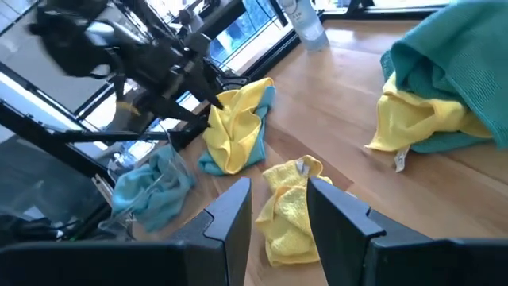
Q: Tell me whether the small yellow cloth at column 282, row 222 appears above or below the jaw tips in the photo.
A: In the photo, the small yellow cloth at column 282, row 222 is below the jaw tips.
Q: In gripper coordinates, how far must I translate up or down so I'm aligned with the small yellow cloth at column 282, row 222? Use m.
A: For the arm to point straight at the small yellow cloth at column 282, row 222, its up/down shift in the tool frame is 0.151 m down.
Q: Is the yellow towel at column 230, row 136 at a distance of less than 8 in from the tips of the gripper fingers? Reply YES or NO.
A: NO.
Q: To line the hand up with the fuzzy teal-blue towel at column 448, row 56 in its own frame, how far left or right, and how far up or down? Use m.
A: It's 0.200 m to the right and 0.046 m up.
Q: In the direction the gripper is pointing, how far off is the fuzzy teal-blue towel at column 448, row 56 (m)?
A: About 0.203 m along the axis.
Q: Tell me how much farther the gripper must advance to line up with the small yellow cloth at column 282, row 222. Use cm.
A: 17.2 cm from the fingertips.
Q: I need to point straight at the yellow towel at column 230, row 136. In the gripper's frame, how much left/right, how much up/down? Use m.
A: Aligning the claw with the yellow towel at column 230, row 136 in the tool frame takes 0.070 m to the left and 0.121 m down.
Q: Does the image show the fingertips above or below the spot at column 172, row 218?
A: In the image, the fingertips are above the spot at column 172, row 218.
